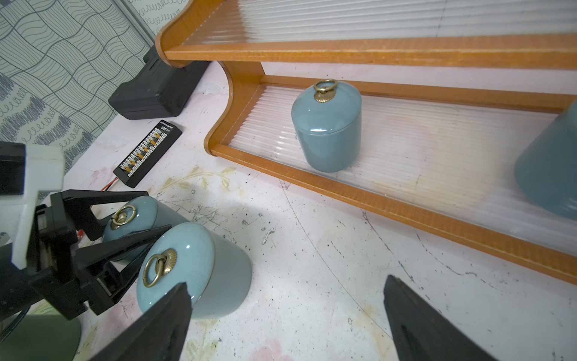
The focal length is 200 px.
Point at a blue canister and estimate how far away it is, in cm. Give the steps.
Location: (325, 112)
Edge pixels: (294, 125), (361, 126)
Apparent size = sqrt((361 - 294)^2 + (126 - 125)^2) = 67 px
Real size ≈ 7.0 cm
Depth = focal length * real size / apparent size = 200 * 7.0 / 67 = 20.9 cm
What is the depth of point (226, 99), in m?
0.453
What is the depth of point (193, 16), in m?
0.266
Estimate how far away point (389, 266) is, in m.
0.208
